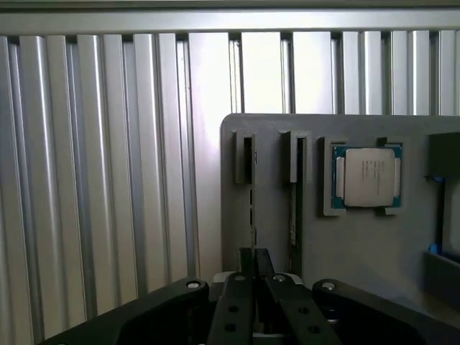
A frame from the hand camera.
grip width for the square processor:
4.9 cm
the square processor distance from lens:
20.0 cm
